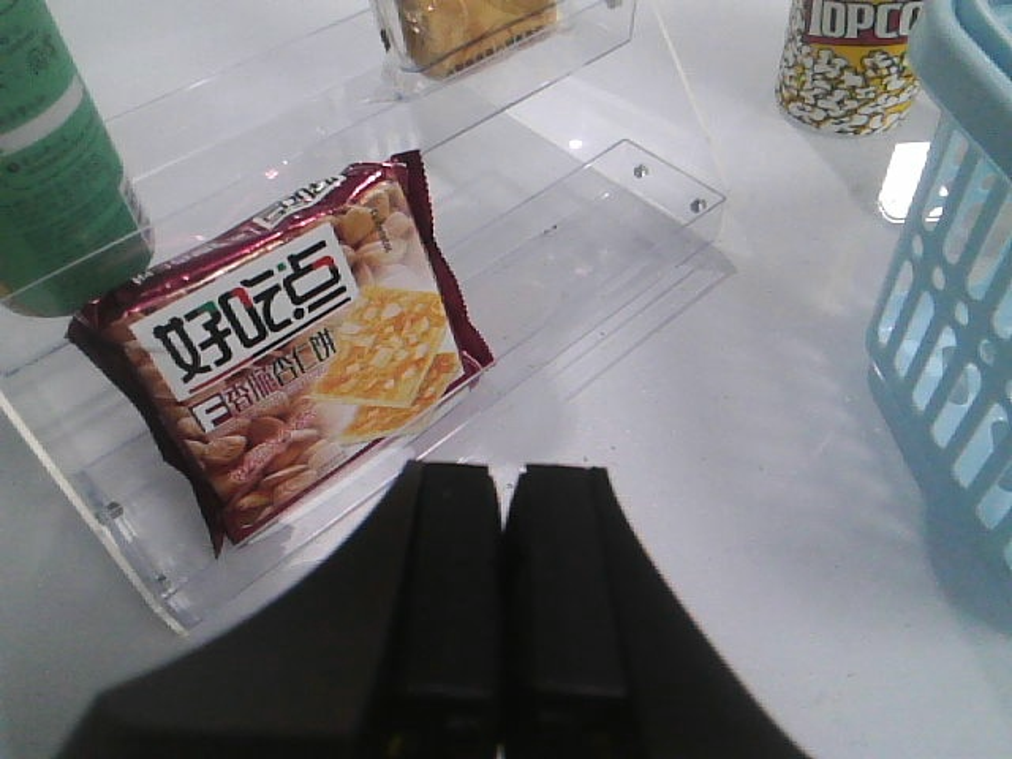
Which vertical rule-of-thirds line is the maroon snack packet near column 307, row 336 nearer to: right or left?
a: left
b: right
a
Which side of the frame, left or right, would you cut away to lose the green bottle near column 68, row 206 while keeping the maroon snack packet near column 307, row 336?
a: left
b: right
a
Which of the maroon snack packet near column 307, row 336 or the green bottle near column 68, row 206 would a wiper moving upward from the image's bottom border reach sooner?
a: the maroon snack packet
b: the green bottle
a
